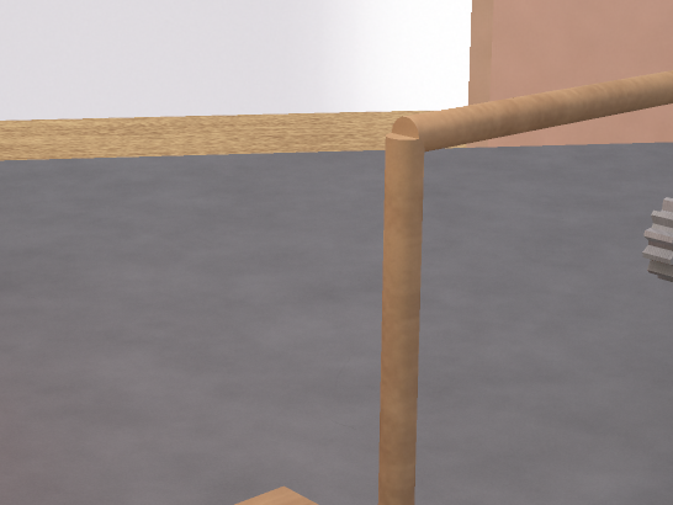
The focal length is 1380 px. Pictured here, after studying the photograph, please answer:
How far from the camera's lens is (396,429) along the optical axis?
481 millimetres

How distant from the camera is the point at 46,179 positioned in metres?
1.125

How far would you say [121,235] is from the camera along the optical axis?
96.5 cm

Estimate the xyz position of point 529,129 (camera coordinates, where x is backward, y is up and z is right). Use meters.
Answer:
(-0.494, 0.044, 0.069)

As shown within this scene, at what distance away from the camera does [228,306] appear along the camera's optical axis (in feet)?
2.696

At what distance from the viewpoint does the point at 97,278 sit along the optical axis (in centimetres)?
86.9

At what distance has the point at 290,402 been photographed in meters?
0.682

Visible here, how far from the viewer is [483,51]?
253.4cm

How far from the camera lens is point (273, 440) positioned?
25.15 inches

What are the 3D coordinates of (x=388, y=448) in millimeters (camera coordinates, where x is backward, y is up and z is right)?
(-484, -69, 18)

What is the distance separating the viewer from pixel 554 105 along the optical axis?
497 mm

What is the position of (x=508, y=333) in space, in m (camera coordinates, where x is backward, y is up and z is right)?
(-0.783, -0.045, 0.097)
